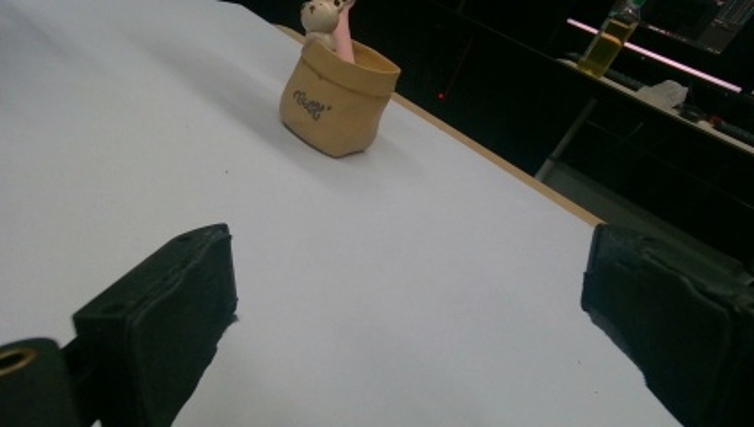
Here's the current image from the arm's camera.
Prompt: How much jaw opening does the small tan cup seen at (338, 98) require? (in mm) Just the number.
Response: 78

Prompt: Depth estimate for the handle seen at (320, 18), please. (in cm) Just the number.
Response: 27.9

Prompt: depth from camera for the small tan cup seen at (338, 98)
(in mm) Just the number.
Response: 289

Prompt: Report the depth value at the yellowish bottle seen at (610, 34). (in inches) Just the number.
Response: 42.7

